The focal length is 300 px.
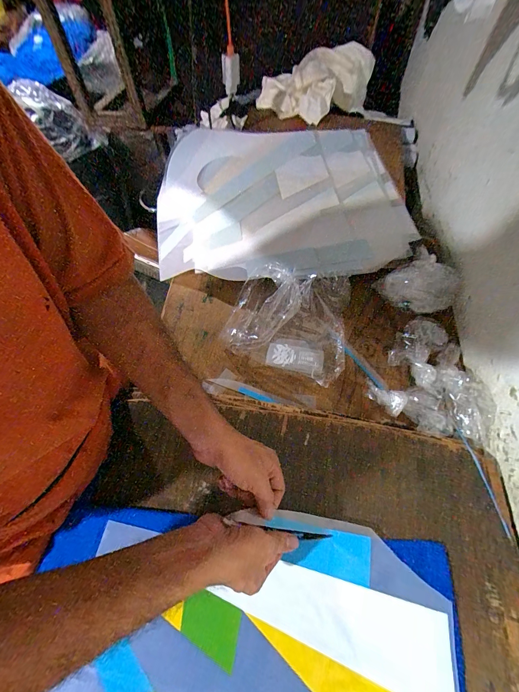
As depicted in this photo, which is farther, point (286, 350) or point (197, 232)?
point (197, 232)

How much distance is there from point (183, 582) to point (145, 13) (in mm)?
1263

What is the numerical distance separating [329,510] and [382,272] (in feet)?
1.495

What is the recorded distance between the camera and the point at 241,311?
611 mm

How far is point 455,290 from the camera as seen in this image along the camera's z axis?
1.880ft

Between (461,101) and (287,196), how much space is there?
1.659 feet

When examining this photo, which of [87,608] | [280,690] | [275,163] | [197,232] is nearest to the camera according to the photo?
[87,608]

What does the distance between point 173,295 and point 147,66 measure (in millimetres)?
831

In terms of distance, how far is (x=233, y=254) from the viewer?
0.637 metres

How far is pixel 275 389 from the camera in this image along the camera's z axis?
0.549m

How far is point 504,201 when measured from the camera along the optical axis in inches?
21.50

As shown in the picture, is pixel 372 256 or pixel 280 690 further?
pixel 372 256

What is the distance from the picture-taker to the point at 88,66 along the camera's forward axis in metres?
1.335

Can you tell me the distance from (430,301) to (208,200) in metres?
0.561

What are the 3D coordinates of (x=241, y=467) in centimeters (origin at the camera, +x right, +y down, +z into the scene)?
(-2.0, 13.5, 33.0)

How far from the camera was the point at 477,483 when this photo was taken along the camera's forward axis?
1.409 ft

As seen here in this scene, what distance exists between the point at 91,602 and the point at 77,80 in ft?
4.802

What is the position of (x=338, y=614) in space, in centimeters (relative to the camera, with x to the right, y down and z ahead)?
(9.6, 32.3, 35.8)

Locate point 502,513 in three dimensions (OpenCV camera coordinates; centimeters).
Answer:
(34.0, 23.5, 41.8)

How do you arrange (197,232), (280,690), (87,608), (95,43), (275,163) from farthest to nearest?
(95,43) → (275,163) → (197,232) → (280,690) → (87,608)

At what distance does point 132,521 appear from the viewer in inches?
15.93

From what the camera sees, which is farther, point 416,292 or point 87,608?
point 416,292

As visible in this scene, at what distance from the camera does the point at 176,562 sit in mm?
268
